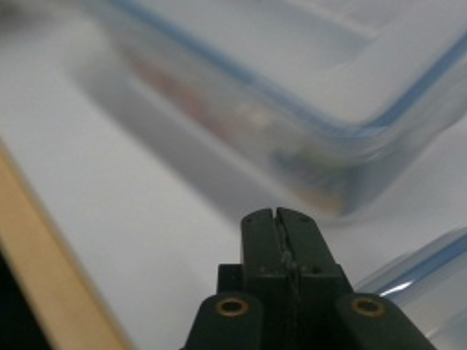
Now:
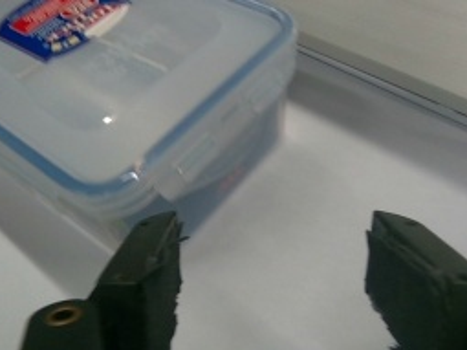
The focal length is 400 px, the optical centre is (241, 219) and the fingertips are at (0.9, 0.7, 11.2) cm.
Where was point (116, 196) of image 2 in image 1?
[365, 142]
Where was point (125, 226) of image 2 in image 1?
[360, 176]
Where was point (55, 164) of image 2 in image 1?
[296, 102]
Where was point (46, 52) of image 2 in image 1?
out of view
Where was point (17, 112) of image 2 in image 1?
[244, 47]
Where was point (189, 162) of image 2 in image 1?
[434, 110]
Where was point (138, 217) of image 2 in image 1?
[374, 166]
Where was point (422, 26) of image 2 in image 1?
out of view
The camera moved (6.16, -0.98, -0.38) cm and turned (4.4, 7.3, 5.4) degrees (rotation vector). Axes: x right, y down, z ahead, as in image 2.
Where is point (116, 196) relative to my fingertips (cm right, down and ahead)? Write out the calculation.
Same point in image 1: (365, 142)
Lens distortion: small
With the camera's turn undone = (365, 142) rotated by (-4.4, -7.3, -5.4) degrees = (304, 167)
Shift in x = 304 - 116 = 188 px
Pixels from centre = 304 - 241 = 63 px
Depth = (focal length · move right - pixels from centre · move ahead) / shift = (400 · 6.16 - 63 · (-0.38)) / 188 = (2464 - (-23.94)) / 188 = 2487.94 / 188 = 13.2 cm
Right of the camera = (x - centre x) · depth / focal length = (116 - 241) · 13.2 / 400 = -4.1 cm
Down from the camera = (y - centre y) · depth / focal length = (196 - 219) · 13.2 / 400 = -0.8 cm
Offset = (right, down, depth) - fingertips = (-4.1, -0.8, 13.2) - (0.9, 0.7, 11.2) = (-5.0, -1.5, 2.0) cm
Would the fingertips close on that exact spot? no
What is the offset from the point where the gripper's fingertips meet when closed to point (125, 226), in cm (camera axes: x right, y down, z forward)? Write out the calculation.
Same point in image 1: (360, 176)
Lens distortion: small
With the camera's turn undone = (360, 176) rotated by (-4.4, -7.3, -5.4) degrees = (303, 199)
Shift in x = 303 - 125 = 178 px
Pixels from centre = 303 - 241 = 62 px
Depth = (focal length · move right - pixels from centre · move ahead) / shift = (400 · 6.16 - 62 · (-0.38)) / 178 = (2464 - (-23.56)) / 178 = 2487.56 / 178 = 14.0 cm
Right of the camera = (x - centre x) · depth / focal length = (125 - 241) · 14.0 / 400 = -4.1 cm
Down from the camera = (y - centre y) · depth / focal length = (226 - 219) · 14.0 / 400 = 0.2 cm
Offset = (right, down, depth) - fingertips = (-4.1, 0.2, 14.0) - (0.9, 0.7, 11.2) = (-5.0, -0.5, 2.8) cm
Would the fingertips close on that exact spot? no
